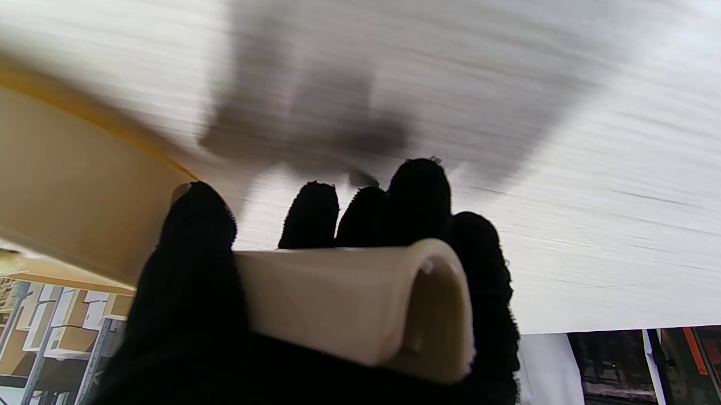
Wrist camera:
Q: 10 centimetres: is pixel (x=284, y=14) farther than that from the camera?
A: no
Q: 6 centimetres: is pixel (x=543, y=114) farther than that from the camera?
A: yes
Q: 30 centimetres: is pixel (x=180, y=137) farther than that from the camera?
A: no
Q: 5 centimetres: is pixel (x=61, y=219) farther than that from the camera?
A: yes
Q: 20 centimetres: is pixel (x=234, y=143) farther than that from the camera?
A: no
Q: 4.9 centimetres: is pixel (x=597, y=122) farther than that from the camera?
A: yes
